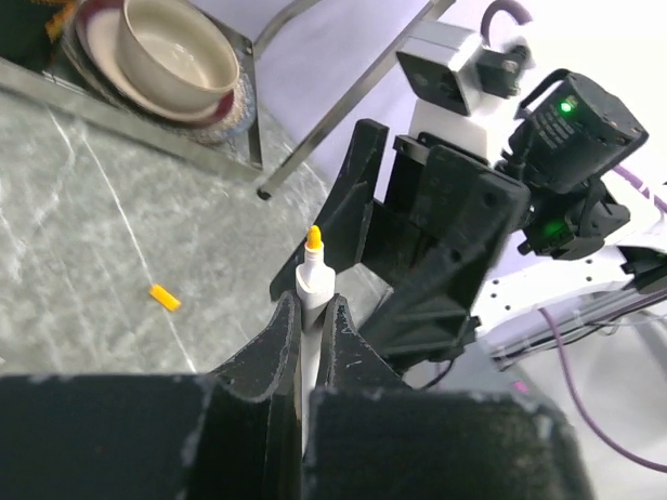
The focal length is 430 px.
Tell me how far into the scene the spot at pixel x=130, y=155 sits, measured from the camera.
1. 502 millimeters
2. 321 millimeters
1
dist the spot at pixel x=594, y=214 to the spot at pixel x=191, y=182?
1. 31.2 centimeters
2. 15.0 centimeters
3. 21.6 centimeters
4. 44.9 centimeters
4
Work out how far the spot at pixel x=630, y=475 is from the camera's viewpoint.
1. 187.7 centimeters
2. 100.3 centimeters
2
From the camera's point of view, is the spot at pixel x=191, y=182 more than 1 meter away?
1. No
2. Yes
1
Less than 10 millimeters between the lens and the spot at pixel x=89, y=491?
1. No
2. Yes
1
